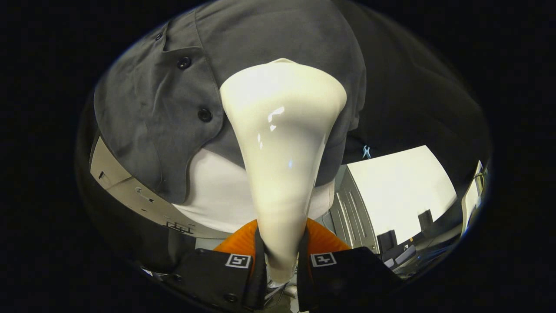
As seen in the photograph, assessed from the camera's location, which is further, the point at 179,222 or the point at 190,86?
the point at 179,222

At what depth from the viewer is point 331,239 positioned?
8.7 centimetres

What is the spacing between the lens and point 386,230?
32.8 cm

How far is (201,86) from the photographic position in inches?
3.83

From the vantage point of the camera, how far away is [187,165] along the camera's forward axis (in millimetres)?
157

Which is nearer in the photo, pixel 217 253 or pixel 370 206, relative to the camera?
pixel 217 253

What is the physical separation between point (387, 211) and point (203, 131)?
22.72 inches

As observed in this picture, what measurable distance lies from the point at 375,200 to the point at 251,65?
0.547 m

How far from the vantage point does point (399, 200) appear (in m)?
0.387

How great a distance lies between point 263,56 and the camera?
0.092 meters

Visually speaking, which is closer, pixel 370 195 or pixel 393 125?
pixel 370 195

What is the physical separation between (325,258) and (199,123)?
0.547 ft

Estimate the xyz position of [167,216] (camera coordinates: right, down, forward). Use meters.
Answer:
(-0.425, 0.233, 0.362)

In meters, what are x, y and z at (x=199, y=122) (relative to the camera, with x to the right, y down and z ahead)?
(-0.084, -0.047, 0.124)

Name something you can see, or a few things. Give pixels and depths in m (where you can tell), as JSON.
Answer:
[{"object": "dark grey button-up shirt", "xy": [243, 47]}, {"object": "light beige panel", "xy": [130, 191]}, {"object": "small blue clip", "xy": [365, 151], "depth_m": 1.133}, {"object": "cream-white garment steamer", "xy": [282, 147]}, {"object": "grey ribbed cabinet", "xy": [352, 213]}, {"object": "white garment", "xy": [217, 191], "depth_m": 0.192}]

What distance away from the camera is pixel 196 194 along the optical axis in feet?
0.630

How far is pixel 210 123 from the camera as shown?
0.126 meters

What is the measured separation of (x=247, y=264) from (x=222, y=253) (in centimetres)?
1.8
